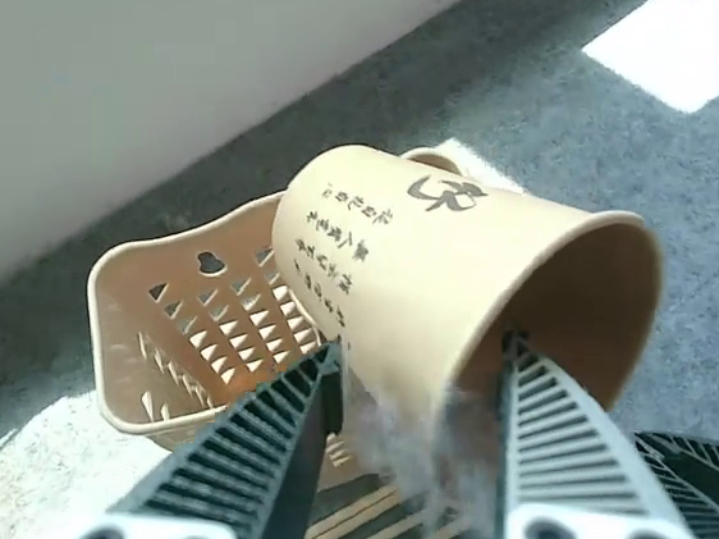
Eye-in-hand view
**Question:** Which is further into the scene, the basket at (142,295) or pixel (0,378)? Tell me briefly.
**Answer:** Of the basket at (142,295) and pixel (0,378), the more distant from the viewpoint is pixel (0,378).

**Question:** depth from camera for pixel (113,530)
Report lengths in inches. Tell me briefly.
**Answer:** The depth of pixel (113,530) is 3.0 inches.

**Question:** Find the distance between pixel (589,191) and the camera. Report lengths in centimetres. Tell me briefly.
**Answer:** The range from the camera to pixel (589,191) is 40.3 centimetres.

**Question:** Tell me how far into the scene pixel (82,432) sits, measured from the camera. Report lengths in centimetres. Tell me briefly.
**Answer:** Pixel (82,432) sits 35.3 centimetres from the camera.

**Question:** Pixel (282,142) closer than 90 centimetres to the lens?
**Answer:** yep

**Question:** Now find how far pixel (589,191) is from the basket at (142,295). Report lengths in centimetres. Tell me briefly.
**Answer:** The segment joining the basket at (142,295) and pixel (589,191) has a length of 30.6 centimetres.

